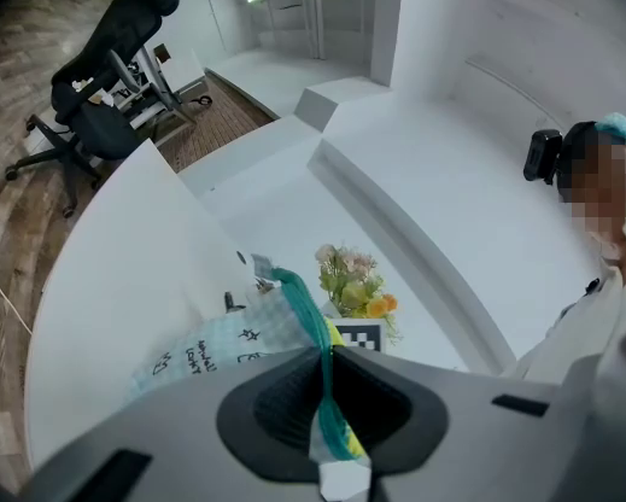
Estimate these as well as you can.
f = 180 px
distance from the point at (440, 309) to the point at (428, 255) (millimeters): 252
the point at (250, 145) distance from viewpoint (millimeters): 1080
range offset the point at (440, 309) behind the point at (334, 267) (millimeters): 265
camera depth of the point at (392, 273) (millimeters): 789
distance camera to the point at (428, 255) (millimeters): 733
